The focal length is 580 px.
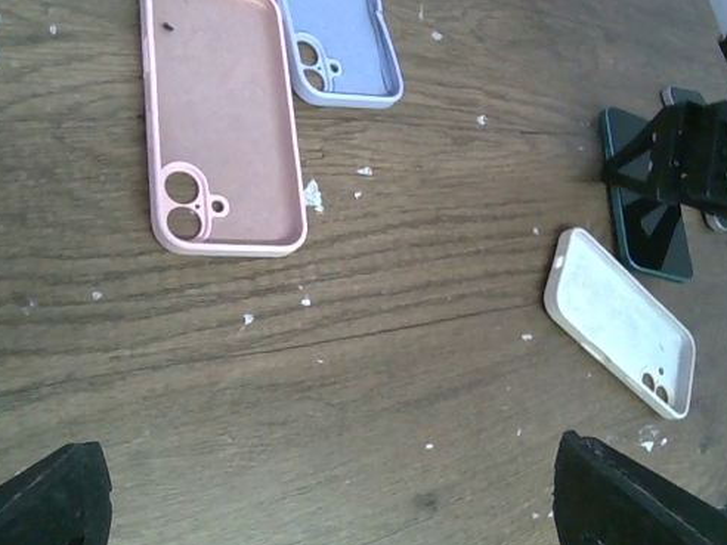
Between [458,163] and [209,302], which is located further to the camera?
[458,163]

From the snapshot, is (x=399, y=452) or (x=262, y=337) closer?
(x=262, y=337)

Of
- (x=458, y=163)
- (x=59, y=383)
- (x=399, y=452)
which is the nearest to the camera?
(x=59, y=383)

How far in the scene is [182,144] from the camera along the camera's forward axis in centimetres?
27.2

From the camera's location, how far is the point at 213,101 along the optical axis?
0.943 feet

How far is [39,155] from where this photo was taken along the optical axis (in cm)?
23.6

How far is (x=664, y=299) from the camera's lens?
47.6 cm

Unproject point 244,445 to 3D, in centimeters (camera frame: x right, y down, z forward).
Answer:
(-5.3, 7.7, 25.5)

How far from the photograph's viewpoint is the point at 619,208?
0.460 meters

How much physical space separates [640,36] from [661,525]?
24.43 inches

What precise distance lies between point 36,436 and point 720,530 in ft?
0.723

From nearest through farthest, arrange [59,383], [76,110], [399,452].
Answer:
[59,383]
[76,110]
[399,452]

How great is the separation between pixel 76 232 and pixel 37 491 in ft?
0.619

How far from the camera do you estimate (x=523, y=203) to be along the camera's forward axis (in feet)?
1.343

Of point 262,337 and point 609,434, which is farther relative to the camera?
point 609,434

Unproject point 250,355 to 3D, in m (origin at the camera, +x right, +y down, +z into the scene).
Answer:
(-0.053, 0.038, 0.267)

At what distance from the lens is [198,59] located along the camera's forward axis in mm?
288

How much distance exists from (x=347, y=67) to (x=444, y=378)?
0.191 m

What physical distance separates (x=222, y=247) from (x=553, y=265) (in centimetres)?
24.3

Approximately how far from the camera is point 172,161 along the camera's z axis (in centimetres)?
26.7

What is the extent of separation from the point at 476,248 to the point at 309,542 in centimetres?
19.9

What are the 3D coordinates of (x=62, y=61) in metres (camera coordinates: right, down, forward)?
(-0.136, -0.096, 0.251)

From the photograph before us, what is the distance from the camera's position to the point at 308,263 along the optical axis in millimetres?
298
